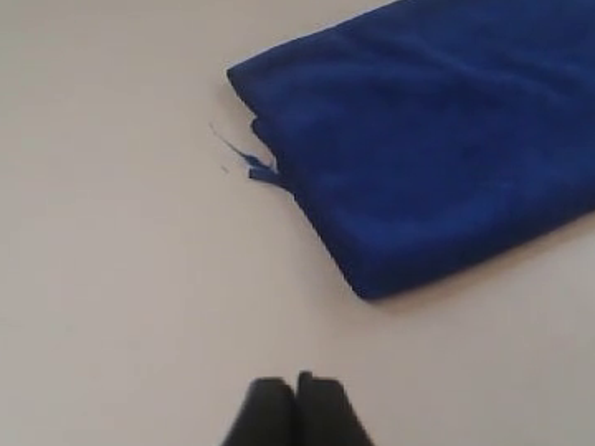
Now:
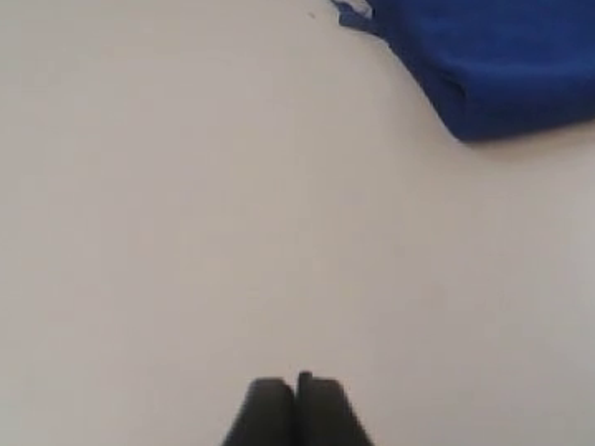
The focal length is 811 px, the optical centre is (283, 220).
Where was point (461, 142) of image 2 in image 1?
[361, 300]
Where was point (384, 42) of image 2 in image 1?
[290, 194]
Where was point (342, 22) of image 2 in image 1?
[252, 176]
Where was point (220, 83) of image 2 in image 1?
[150, 254]
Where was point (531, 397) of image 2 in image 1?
out of view
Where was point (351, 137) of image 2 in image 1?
[268, 304]
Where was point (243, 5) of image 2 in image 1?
[162, 161]
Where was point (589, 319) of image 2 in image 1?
out of view
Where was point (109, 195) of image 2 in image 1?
[67, 389]
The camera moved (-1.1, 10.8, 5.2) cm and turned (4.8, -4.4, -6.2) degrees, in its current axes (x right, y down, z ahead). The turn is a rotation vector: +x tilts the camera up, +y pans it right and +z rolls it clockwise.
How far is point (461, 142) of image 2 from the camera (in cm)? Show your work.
In image 1: (361, 300)
Lens distortion: small
With the camera's turn undone = (361, 300) rotated by (-4.8, 4.4, 6.2) degrees = (413, 382)
Disparity in y = 382 - 142 = 240 px
Pixels from centre = 382 - 220 = 162 px
Depth = (focal length * move down - pixels from centre * move ahead) / disparity = (811 * 10.8 - 162 * 5.2) / 240 = (8758.8 - 842.4) / 240 = 7916.4 / 240 = 33.0 cm
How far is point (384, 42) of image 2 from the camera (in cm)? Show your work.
In image 1: (290, 194)
Lens distortion: small
With the camera's turn undone = (290, 194) rotated by (-4.8, 4.4, 6.2) degrees = (351, 266)
Disparity in y = 266 - 42 = 224 px
Pixels from centre = 266 - 220 = 46 px
Depth = (focal length * move down - pixels from centre * move ahead) / disparity = (811 * 10.8 - 46 * 5.2) / 224 = (8758.8 - 239.2) / 224 = 8519.6 / 224 = 38.0 cm
